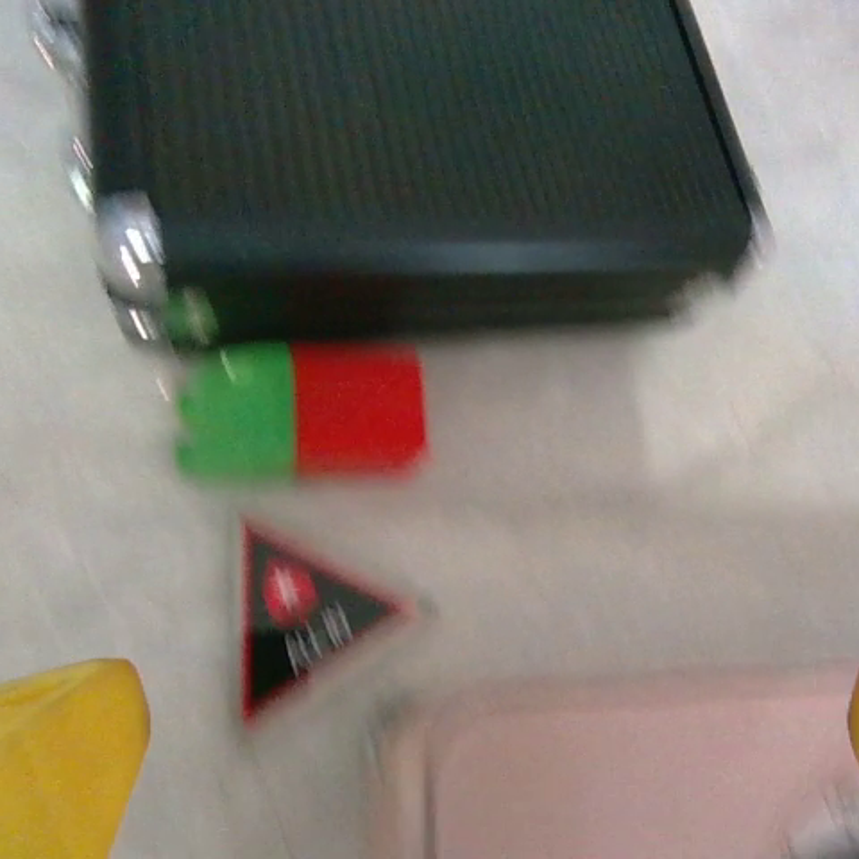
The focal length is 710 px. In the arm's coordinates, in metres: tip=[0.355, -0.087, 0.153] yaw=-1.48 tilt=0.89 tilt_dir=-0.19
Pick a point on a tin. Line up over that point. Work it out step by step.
Tin: at (645, 768)
Spot straight below the gripper: (348, 711)
Offset right in the picture ≈ 0.048 m
Offset up in the picture ≈ -0.012 m
Picture right, in the arm's axes = (cos(yaw), sin(yaw)) = (cos(-1.48), sin(-1.48)) = (0.091, -0.996)
Picture up, in the arm's axes = (-sin(yaw), cos(yaw)) = (0.996, 0.091)
Move = offset right × picture right + offset up × picture up = 0.048 × (0.091, -0.996) + (-0.012) × (0.996, 0.091) = (-0.008, -0.049) m
Target = tip + move = (0.355, -0.087) + (-0.008, -0.049) = (0.347, -0.136) m
Distance to move = √((-0.008)² + (-0.049)²) = 0.050 m
Lined up already (within 0.02 m)? 0.050 ≥ 0.02, so no
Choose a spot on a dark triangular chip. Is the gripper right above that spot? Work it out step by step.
Dark triangular chip: at (306, 612)
Spot straight below the gripper: (348, 711)
Offset right in the picture ≈ -0.016 m
Offset up in the picture ≈ 0.027 m
Picture right, in the arm's axes = (cos(yaw), sin(yaw)) = (cos(-1.48), sin(-1.48)) = (0.091, -0.996)
Picture up, in the arm's axes = (-sin(yaw), cos(yaw)) = (0.996, 0.091)
Move = offset right × picture right + offset up × picture up = -0.016 × (0.091, -0.996) + 0.027 × (0.996, 0.091) = (0.025, 0.018) m
Target = tip + move = (0.355, -0.087) + (0.025, 0.018) = (0.380, -0.069) m
Distance to move = √(0.025² + 0.018²) = 0.031 m
Lined up (within 0.02 m)? 0.031 ≥ 0.02, so no
